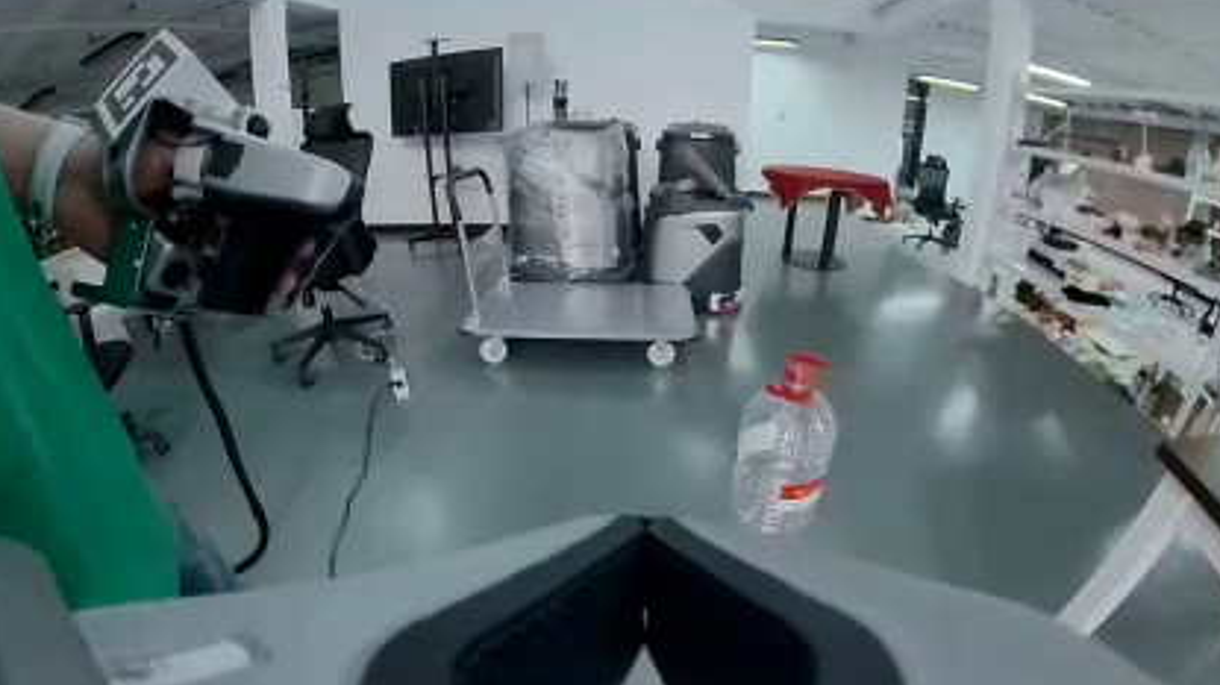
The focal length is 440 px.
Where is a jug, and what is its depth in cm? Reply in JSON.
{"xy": [786, 445], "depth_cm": 101.3}
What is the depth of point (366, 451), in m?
1.432
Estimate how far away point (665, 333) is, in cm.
195.1
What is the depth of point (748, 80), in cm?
354.5
